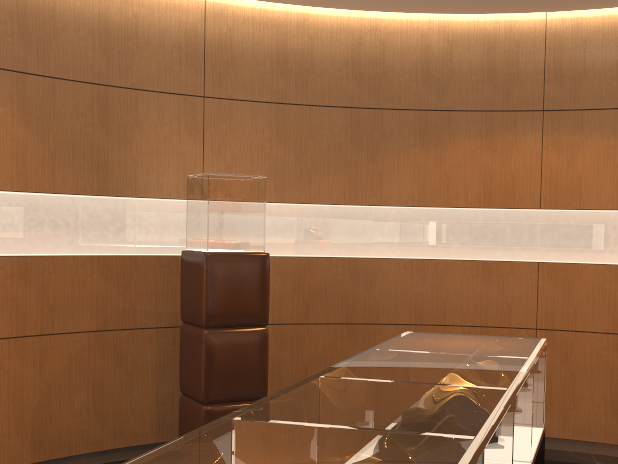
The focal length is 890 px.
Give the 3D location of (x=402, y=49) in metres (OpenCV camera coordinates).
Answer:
(0.72, -1.40, 6.86)

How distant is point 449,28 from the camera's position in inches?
269

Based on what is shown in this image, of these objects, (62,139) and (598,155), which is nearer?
(62,139)

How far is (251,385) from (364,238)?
1.64 metres

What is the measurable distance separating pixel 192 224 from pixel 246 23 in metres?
1.68

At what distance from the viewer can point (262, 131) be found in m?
6.71

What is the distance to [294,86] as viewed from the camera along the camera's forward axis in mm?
6775

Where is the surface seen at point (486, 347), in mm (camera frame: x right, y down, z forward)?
(671, 436, 3297)

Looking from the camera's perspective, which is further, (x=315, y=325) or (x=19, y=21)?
(x=315, y=325)

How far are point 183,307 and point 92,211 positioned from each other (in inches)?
35.5

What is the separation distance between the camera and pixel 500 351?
3.19m

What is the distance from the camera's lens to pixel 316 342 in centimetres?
682

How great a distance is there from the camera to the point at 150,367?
637 cm

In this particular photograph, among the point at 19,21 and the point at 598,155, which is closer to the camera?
the point at 19,21

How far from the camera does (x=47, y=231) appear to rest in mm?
5912

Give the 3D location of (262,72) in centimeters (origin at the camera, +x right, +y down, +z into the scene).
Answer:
(-34, -118, 671)

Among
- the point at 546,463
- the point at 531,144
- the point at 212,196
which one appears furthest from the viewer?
the point at 531,144

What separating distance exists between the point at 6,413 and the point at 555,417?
3891 millimetres

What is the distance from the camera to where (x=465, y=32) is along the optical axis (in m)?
6.81

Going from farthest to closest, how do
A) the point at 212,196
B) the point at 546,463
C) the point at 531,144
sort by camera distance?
1. the point at 531,144
2. the point at 546,463
3. the point at 212,196

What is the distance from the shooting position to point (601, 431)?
21.1 feet

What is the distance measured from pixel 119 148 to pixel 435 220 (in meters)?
2.40

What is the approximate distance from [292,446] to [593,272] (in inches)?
205
